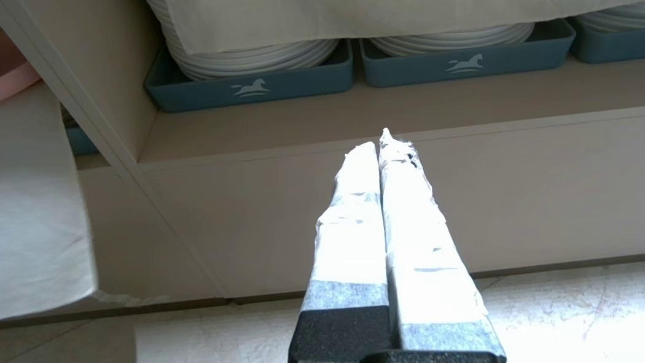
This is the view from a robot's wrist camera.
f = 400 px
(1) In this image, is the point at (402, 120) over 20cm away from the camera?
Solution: Yes
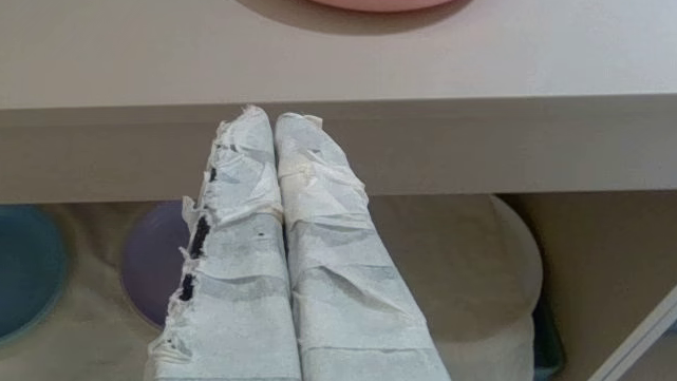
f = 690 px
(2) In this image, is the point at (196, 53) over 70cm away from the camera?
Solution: No
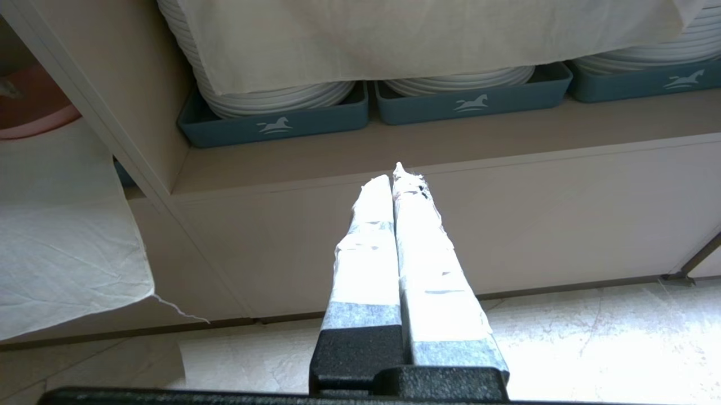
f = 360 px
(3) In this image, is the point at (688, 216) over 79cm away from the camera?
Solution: No
